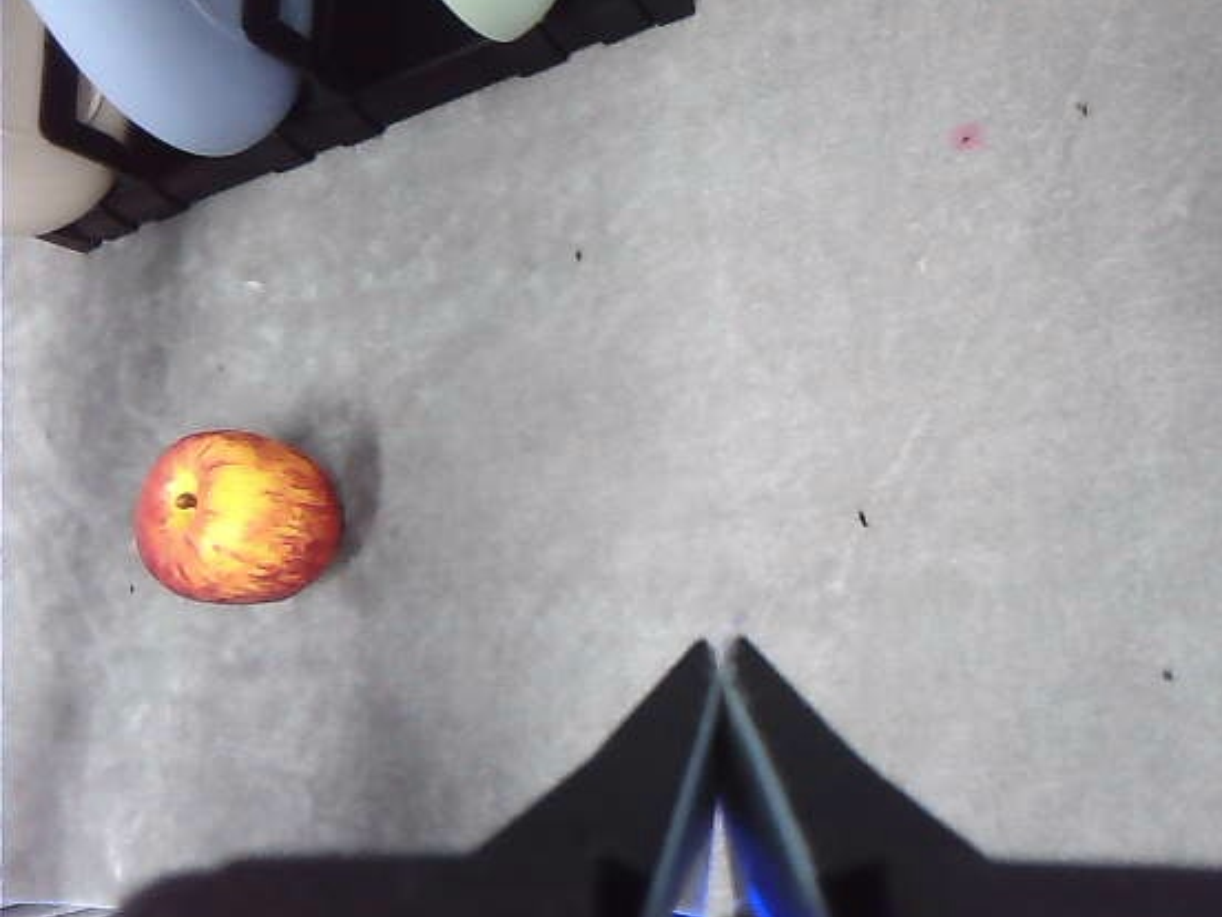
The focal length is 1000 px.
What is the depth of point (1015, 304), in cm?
32.1
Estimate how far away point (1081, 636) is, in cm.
29.9
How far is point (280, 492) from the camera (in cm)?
40.4
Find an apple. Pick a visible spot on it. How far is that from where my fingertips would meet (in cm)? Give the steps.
Where the fingertips would meet: at (724, 663), depth ≈ 13.4 cm
Apple: at (237, 519), depth ≈ 39.3 cm
Ahead = object depth - fingertip depth = 39.3 - 13.4 = 25.9 cm
Right of the fingertips ≈ -19.1 cm
Down from the fingertips ≈ -0.7 cm
Straight-line distance = sqrt(ahead^2 + right^2 + down^2) = sqrt(25.9^2 + (-19.1)^2 + (-0.7)^2) = 32.2 cm
